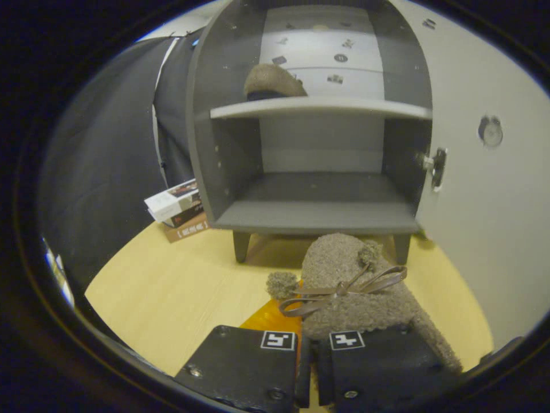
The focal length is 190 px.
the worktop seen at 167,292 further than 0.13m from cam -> yes
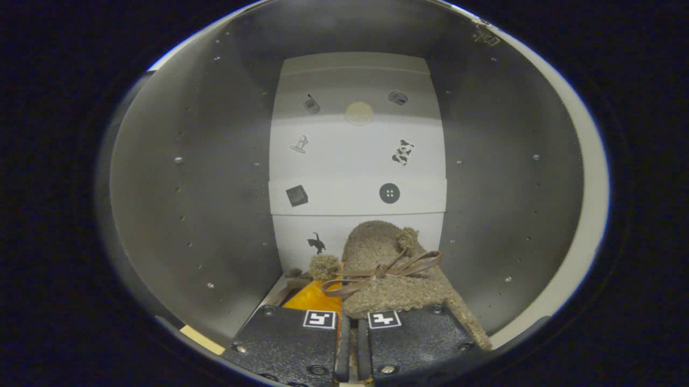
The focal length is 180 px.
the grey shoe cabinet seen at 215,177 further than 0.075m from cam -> yes
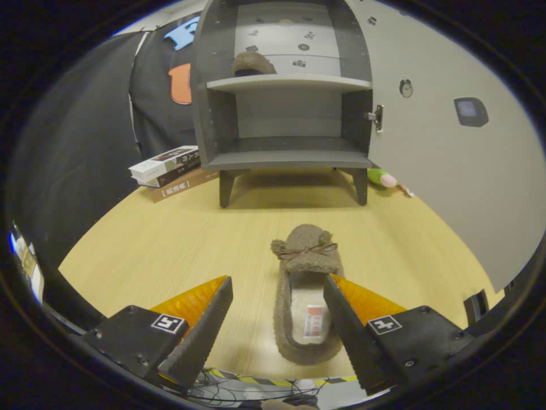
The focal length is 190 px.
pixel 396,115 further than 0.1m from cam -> yes
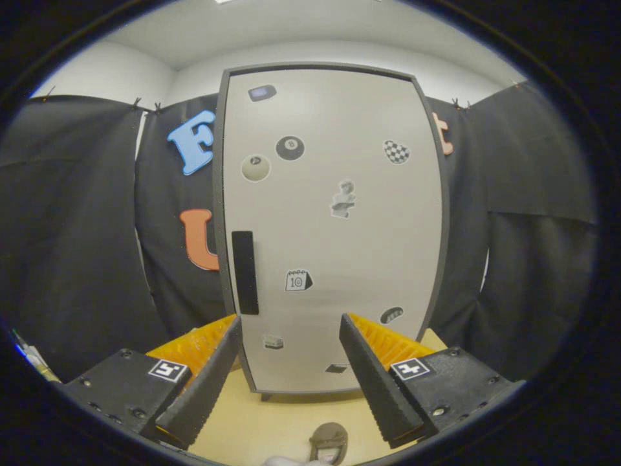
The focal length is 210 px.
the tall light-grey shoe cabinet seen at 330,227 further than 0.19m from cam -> yes
